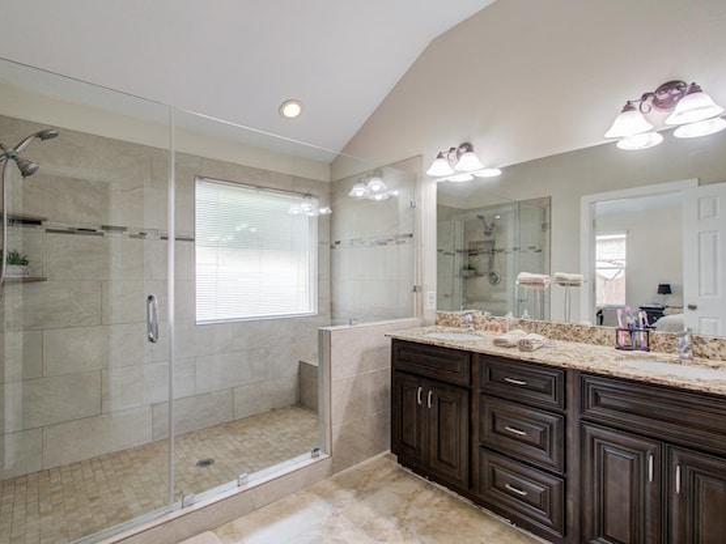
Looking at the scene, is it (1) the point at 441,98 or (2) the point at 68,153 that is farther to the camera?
(1) the point at 441,98

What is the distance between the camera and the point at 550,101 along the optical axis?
2249mm

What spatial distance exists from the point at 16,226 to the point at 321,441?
2.17 meters

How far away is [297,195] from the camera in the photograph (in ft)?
10.4

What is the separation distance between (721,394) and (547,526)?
0.92 m

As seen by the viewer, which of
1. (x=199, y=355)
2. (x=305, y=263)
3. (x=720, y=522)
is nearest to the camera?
(x=720, y=522)

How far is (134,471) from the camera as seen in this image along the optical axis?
2154 mm

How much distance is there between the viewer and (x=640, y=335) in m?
1.91

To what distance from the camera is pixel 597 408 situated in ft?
5.16

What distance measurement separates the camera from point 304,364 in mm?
2974

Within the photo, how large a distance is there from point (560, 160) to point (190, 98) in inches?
98.2

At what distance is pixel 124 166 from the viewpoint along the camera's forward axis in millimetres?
2420

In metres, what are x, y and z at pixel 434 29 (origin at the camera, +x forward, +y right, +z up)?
(2.75, 0.52, 1.77)

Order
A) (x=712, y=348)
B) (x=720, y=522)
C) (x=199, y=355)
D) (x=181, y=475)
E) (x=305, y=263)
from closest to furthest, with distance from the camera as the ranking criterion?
(x=720, y=522) < (x=712, y=348) < (x=181, y=475) < (x=199, y=355) < (x=305, y=263)

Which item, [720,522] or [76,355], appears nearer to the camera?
[720,522]

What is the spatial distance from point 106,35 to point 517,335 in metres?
2.91

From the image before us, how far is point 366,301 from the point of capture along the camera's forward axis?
3027mm

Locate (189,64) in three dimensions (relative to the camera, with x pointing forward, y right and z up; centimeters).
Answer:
(244, -115, 136)

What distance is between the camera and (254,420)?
9.43 feet

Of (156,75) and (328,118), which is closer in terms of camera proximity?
(156,75)

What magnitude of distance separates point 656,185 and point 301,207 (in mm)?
2354

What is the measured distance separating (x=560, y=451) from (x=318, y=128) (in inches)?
114

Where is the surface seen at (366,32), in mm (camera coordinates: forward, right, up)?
(2639, 22, 1687)
